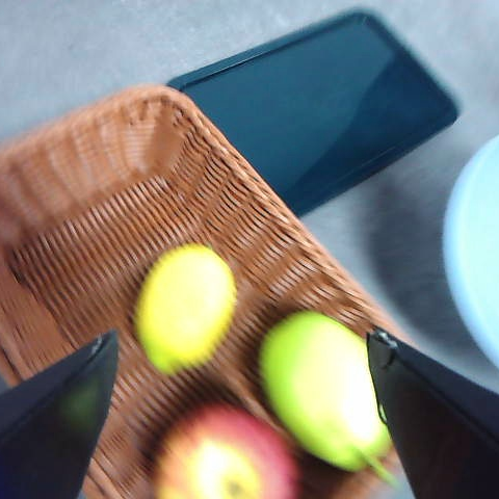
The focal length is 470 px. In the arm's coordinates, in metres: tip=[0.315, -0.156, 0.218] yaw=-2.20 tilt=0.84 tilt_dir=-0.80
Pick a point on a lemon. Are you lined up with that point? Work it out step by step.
Lemon: pixel (186, 306)
Spot straight below the gripper: (197, 414)
Offset right in the image ≈ -0.008 m
Offset up in the image ≈ 0.062 m
Image right, in the arm's axes = (cos(yaw), sin(yaw)) = (cos(-2.20), sin(-2.20)) = (-0.589, -0.808)
Image up, in the arm's axes = (-sin(yaw), cos(yaw)) = (0.808, -0.589)
Move = offset right · image right + offset up · image up = -0.008 · (-0.589, -0.808) + 0.062 · (0.808, -0.589) = (0.055, -0.030) m
New position = tip + move = (0.315, -0.156) + (0.055, -0.030) = (0.370, -0.186) m
Length of the move = √(0.055² + (-0.030)²) = 0.063 m
Lined up (within 0.02 m)? 0.063 ≥ 0.02, so no
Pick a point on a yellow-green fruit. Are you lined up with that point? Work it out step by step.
Yellow-green fruit: pixel (325, 390)
Spot straight below the gripper: (197, 414)
Offset right in the image ≈ 0.070 m
Offset up in the image ≈ 0.013 m
Image right, in the arm's axes = (cos(yaw), sin(yaw)) = (cos(-2.20), sin(-2.20)) = (-0.589, -0.808)
Image up, in the arm's axes = (-sin(yaw), cos(yaw)) = (0.808, -0.589)
Move = offset right · image right + offset up · image up = 0.070 · (-0.589, -0.808) + 0.013 · (0.808, -0.589) = (-0.031, -0.064) m
New position = tip + move = (0.315, -0.156) + (-0.031, -0.064) = (0.284, -0.220) m
Length of the move = √((-0.031)² + (-0.064)²) = 0.071 m
Lined up (within 0.02 m)? 0.071 ≥ 0.02, so no
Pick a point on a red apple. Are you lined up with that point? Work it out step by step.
Red apple: pixel (221, 462)
Spot straight below the gripper: (197, 414)
Offset right in the image ≈ 0.013 m
Offset up in the image ≈ -0.024 m
Image right, in the arm's axes = (cos(yaw), sin(yaw)) = (cos(-2.20), sin(-2.20)) = (-0.589, -0.808)
Image up, in the arm's axes = (-sin(yaw), cos(yaw)) = (0.808, -0.589)
Move = offset right · image right + offset up · image up = 0.013 · (-0.589, -0.808) + (-0.024) · (0.808, -0.589) = (-0.027, 0.004) m
New position = tip + move = (0.315, -0.156) + (-0.027, 0.004) = (0.288, -0.152) m
Length of the move = √((-0.027)² + 0.004²) = 0.027 m
Lined up (within 0.02 m)? 0.027 ≥ 0.02, so no
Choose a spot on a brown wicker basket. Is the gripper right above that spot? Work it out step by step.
Brown wicker basket: pixel (61, 187)
Spot straight below the gripper: (197, 414)
Offset right in the image ≈ -0.099 m
Offset up in the image ≈ 0.157 m
Image right, in the arm's axes = (cos(yaw), sin(yaw)) = (cos(-2.20), sin(-2.20)) = (-0.589, -0.808)
Image up, in the arm's axes = (-sin(yaw), cos(yaw)) = (0.808, -0.589)
Move = offset right · image right + offset up · image up = -0.099 · (-0.589, -0.808) + 0.157 · (0.808, -0.589) = (0.185, -0.012) m
New position = tip + move = (0.315, -0.156) + (0.185, -0.012) = (0.500, -0.168) m
Length of the move = √(0.185² + (-0.012)²) = 0.185 m
Lined up (within 0.02 m)? 0.185 ≥ 0.02, so no
